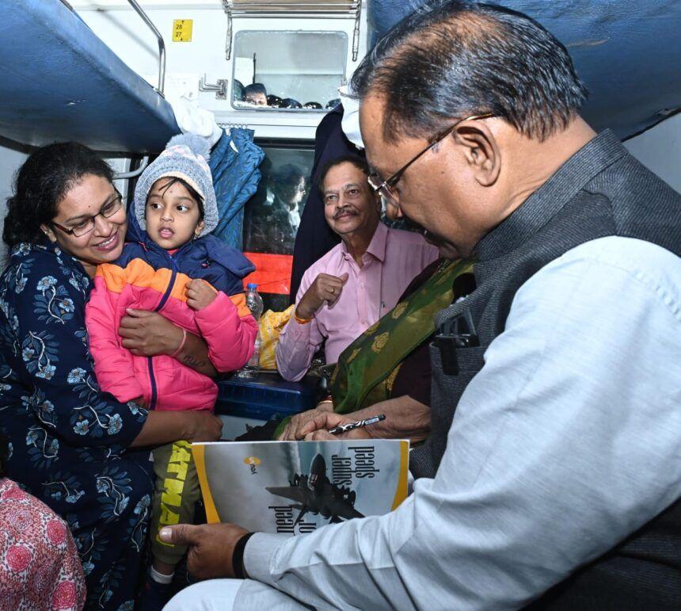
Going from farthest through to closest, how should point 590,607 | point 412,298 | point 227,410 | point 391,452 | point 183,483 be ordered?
point 227,410
point 183,483
point 412,298
point 391,452
point 590,607

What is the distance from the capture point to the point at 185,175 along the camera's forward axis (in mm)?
2318

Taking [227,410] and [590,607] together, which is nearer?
[590,607]

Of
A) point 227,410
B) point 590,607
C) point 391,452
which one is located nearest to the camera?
point 590,607

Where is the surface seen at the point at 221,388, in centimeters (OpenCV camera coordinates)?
(-51, 36, 244)

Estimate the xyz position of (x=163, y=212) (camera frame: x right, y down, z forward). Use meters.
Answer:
(-0.71, -0.37, 2.28)

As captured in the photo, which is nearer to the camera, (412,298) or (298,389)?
(412,298)

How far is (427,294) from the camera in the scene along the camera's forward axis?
5.42 ft

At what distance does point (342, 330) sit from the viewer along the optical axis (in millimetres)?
2393

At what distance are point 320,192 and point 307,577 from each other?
6.24 feet

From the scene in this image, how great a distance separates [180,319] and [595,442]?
1784mm

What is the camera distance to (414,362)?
163 cm

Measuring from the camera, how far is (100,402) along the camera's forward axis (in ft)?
5.77

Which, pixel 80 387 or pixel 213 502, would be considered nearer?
pixel 213 502

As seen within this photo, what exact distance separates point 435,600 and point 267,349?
209 cm

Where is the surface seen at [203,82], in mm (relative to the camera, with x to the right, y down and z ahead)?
(-773, -1251, 3189)

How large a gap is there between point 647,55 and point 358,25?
1.70 meters

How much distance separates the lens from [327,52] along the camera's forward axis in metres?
3.19

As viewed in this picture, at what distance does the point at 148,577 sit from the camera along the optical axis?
82.7 inches

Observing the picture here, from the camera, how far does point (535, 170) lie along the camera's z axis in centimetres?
86

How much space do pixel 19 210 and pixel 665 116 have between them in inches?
108

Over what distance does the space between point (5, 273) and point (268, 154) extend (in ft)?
5.45

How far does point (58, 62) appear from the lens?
1688mm
